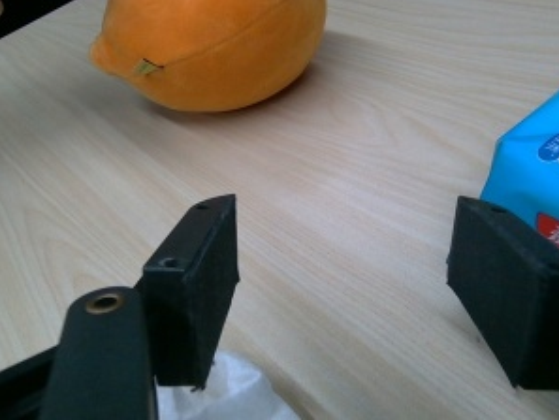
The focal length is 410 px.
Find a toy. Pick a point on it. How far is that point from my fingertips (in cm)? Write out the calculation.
Where the fingertips would meet: pixel (336, 217), depth: about 11.2 cm
Toy: pixel (209, 38), depth: about 22.1 cm
Ahead = object depth - fingertip depth = 22.1 - 11.2 = 10.9 cm
Right of the fingertips: about -6.0 cm
Down from the fingertips: about -9.0 cm
Straight-line distance = sqrt(ahead^2 + right^2 + down^2) = sqrt(10.9^2 + (-6.0)^2 + (-9.0)^2) = 15.4 cm
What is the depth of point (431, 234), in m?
0.18
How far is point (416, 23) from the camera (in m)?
0.31
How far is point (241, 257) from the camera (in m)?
0.20
